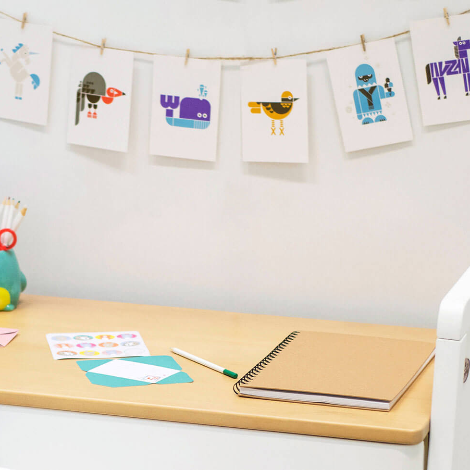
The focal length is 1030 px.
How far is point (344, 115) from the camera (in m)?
1.551
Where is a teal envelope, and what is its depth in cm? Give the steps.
Pixel: (131, 381)
Edge pixels: (80, 369), (185, 372)
Apparent span = sqrt((185 - 80)^2 + (372 - 369)^2) = 105 px
True span: about 13.1 cm
Depth = focal length * true span / apparent span = 1030 * 13.1 / 105 = 128.5 cm
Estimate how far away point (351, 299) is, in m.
1.607
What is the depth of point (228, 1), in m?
1.582
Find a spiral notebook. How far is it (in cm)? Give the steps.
Pixel: (337, 370)
Edge pixels: (233, 385), (429, 360)
Apparent span = sqrt((429 - 233)^2 + (385 - 360)^2) = 198 px
True span: about 24.8 cm
Depth = focal length * true span / apparent span = 1030 * 24.8 / 198 = 129.0 cm
